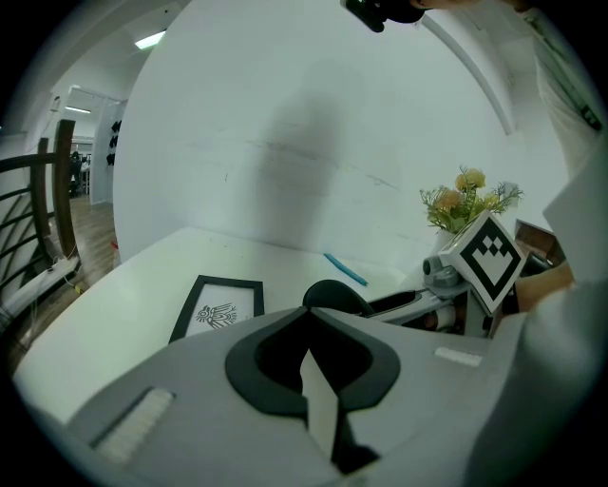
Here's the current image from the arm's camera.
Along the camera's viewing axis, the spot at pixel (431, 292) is 11.4 centimetres out.
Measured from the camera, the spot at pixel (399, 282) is 43.0 centimetres away.
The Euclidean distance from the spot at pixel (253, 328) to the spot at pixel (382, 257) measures 54.1 centimetres.
